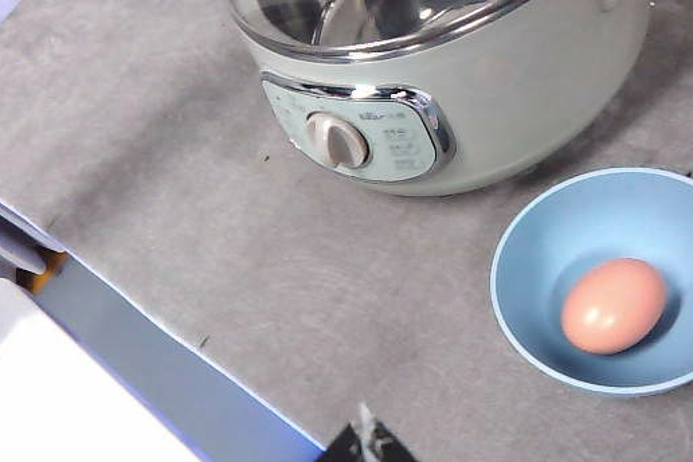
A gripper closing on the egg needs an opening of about 5.7 centimeters.
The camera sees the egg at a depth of 30.6 centimeters.
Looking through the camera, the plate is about 33.3 centimeters away.
